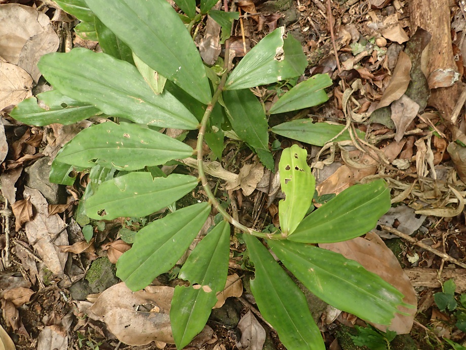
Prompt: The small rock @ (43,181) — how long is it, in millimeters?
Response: 71

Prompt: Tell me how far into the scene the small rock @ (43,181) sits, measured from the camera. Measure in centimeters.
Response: 52.4

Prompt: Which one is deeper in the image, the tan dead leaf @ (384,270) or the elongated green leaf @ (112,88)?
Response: tan dead leaf

